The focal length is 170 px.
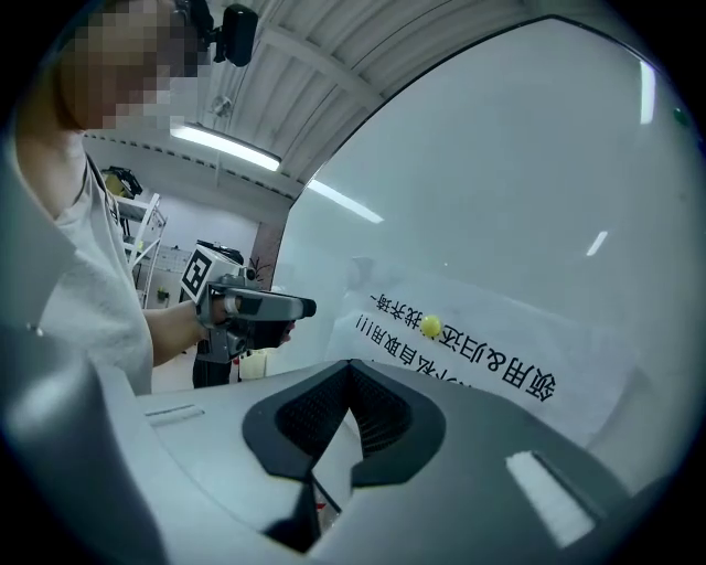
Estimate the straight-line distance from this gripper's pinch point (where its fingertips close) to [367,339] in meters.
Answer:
0.095

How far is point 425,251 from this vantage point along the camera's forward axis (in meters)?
0.162

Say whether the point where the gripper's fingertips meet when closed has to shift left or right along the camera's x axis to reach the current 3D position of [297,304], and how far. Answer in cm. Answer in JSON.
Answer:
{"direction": "left", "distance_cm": 6.5}

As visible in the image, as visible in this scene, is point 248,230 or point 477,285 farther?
point 248,230

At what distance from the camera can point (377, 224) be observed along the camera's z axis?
0.756 ft

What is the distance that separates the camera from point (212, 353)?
187mm

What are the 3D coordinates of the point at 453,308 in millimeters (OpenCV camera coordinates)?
(85, 24, 127)

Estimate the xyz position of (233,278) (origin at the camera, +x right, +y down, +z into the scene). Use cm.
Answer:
(-17.8, -0.2, 21.5)

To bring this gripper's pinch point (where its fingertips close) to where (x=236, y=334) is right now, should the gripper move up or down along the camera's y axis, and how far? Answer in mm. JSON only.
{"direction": "down", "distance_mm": 27}

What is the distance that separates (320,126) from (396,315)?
75.29 inches

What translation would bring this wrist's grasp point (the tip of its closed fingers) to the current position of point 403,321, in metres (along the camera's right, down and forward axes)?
(0.058, -0.010, 0.057)

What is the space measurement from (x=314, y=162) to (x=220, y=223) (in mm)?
5388

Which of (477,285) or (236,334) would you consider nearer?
(477,285)

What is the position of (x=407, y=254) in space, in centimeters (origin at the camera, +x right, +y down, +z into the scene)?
(6.0, -2.9, 17.9)

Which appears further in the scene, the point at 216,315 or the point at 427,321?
the point at 216,315

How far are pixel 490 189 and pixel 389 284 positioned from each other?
0.141m

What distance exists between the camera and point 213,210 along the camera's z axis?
4636 mm

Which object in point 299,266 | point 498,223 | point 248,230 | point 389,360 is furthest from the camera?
point 248,230

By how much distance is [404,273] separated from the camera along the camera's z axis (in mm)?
177

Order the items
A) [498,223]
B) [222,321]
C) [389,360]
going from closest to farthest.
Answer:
[498,223] → [389,360] → [222,321]

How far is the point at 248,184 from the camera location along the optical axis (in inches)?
79.49

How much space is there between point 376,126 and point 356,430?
22.28 inches

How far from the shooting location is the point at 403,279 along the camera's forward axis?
0.176 m

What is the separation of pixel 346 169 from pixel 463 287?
37.9 cm

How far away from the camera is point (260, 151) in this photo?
1160 mm

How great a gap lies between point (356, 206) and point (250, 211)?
2.573 meters

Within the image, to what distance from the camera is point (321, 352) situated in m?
0.271
